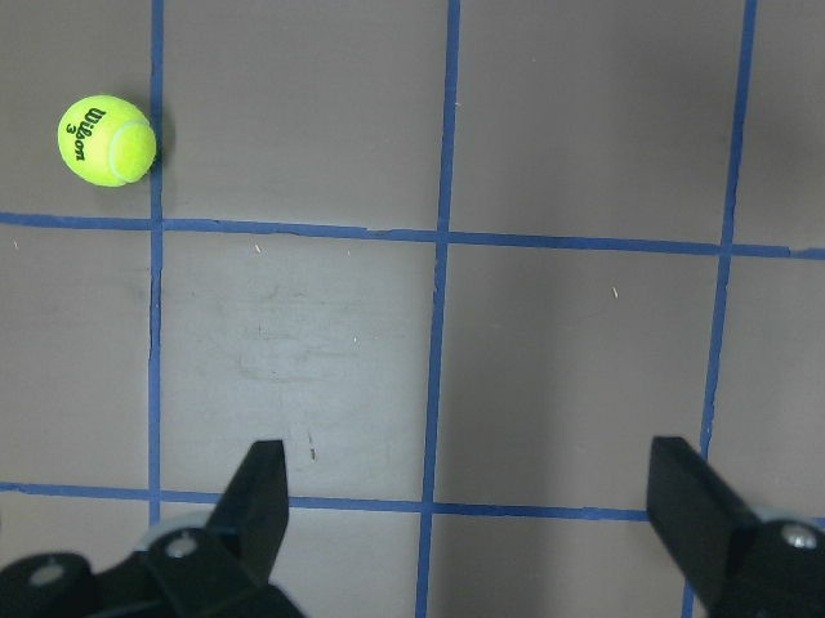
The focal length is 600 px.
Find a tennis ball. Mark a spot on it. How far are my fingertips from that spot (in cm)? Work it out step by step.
Where the fingertips would meet: at (466, 453), depth ~ 15.9 cm
Tennis ball: at (107, 144), depth ~ 44.1 cm
Ahead = object depth - fingertip depth = 44.1 - 15.9 = 28.2 cm
Right of the fingertips ~ -24.3 cm
Down from the fingertips ~ -15.8 cm
Straight-line distance = sqrt(ahead**2 + right**2 + down**2) = sqrt(28.2**2 + (-24.3)**2 + (-15.8)**2) = 40.4 cm
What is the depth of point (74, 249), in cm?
50.4
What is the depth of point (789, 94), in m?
0.49
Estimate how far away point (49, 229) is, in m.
0.50
